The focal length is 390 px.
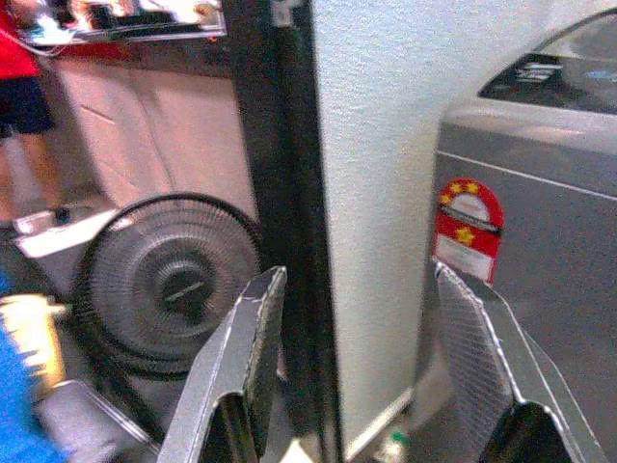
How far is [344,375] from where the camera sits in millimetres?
680

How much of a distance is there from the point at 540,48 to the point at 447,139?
5.86 inches

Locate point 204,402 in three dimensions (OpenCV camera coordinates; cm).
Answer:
(-1.8, 2.9, 6.6)

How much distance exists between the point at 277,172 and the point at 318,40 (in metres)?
0.168

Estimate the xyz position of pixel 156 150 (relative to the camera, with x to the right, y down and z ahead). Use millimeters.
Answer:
(-404, -202, 1012)

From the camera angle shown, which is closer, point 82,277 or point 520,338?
point 520,338

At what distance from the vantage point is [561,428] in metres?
0.062

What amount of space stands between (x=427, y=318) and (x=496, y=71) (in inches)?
12.09

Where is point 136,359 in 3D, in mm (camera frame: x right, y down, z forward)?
(-293, 215, 647)

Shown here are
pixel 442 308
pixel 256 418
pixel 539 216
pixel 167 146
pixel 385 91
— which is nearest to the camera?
pixel 256 418

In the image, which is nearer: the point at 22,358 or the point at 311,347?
the point at 22,358

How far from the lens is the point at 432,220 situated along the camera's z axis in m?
0.438

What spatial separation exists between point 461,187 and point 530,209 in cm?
6.9

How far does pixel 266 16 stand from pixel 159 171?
739mm

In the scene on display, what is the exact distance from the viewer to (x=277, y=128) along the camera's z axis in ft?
1.542

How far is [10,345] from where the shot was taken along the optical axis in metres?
0.214

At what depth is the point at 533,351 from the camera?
0.075 metres

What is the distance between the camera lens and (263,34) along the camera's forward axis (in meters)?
0.421

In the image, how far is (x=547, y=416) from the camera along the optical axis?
2.54 inches

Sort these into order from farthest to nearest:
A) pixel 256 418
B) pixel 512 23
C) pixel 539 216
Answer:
1. pixel 512 23
2. pixel 539 216
3. pixel 256 418

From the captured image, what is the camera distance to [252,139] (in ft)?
1.709

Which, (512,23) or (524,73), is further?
(512,23)

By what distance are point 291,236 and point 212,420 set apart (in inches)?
19.13
